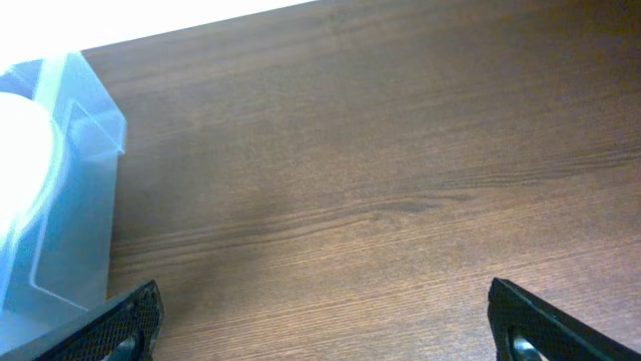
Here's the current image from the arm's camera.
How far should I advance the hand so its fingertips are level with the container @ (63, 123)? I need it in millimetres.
226 millimetres more.
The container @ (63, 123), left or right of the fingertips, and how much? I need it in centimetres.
My estimate is 24.2 centimetres to the left.
